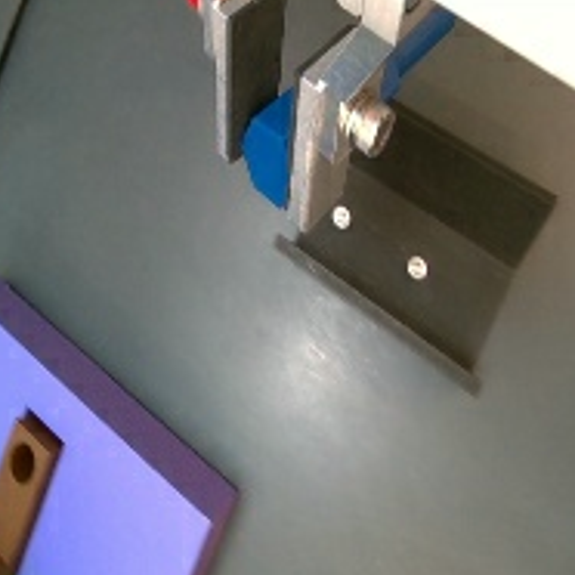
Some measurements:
Measured from the camera, the point at (508, 273) is 29cm away.
Measured in 3D, the distance from the point at (517, 332) to the point at (230, 57) is 23cm.
The point at (400, 468) is at a depth of 30cm.
The point at (517, 202) appears at a camera distance of 26cm.
From the viewpoint of this photo, the point at (517, 332) is 29cm away.
In camera coordinates, the point at (230, 57) has a depth of 13cm.
The camera is separated from the point at (483, 214) by 28cm.
